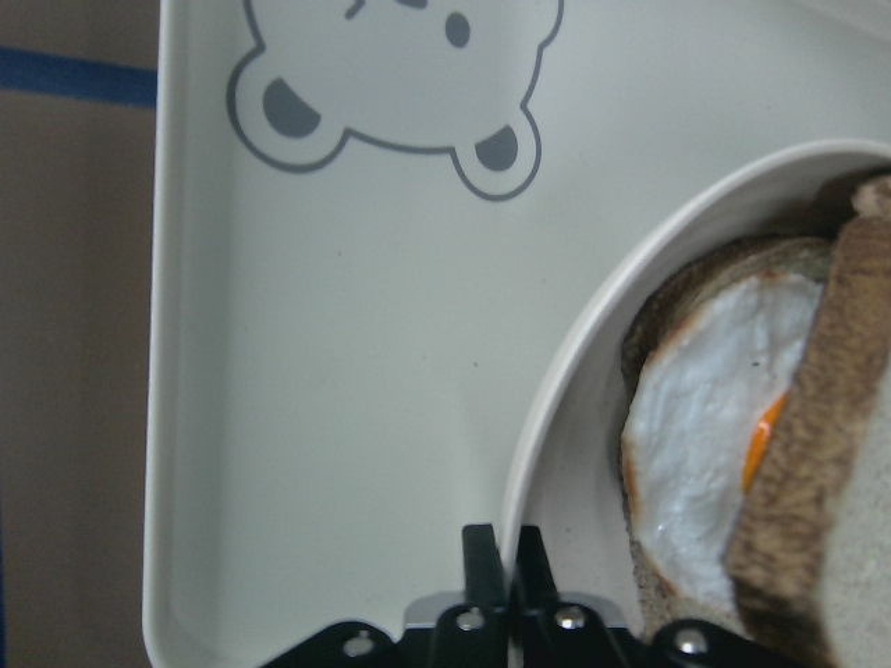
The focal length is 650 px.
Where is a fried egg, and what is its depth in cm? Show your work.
Location: (716, 379)
Endpoints: (662, 577), (745, 278)
Size in pixels = √((745 − 662)² + (577 − 278)²) = 310 px
Actual size ≈ 8.4 cm
Distance from the camera = focal length × actual size ÷ size in pixels = 650 × 8.4 ÷ 310 = 17.6 cm
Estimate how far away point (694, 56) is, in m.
0.257
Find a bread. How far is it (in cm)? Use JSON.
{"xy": [809, 549], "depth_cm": 15.1}
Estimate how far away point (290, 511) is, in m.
0.199
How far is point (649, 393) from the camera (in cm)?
17.3
